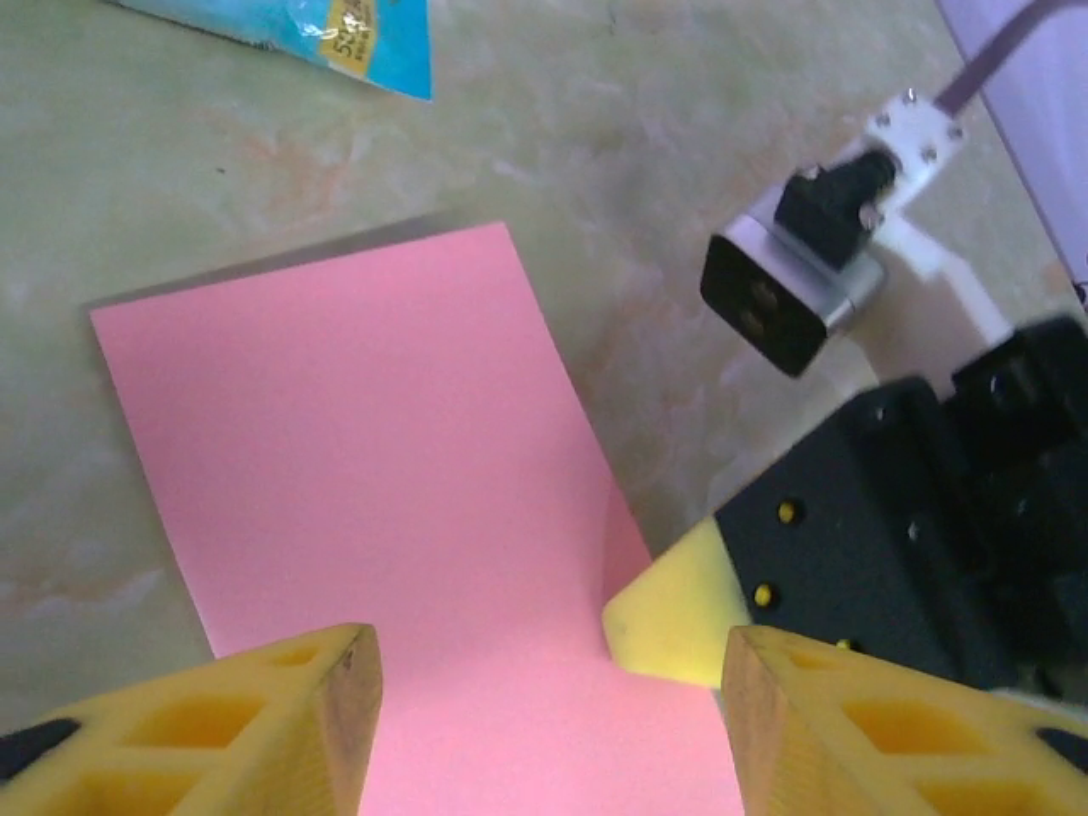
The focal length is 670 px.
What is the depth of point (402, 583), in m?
0.164
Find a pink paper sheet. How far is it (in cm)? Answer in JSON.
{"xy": [368, 446], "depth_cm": 16.9}
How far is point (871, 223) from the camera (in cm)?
15.5
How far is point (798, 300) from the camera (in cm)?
16.7
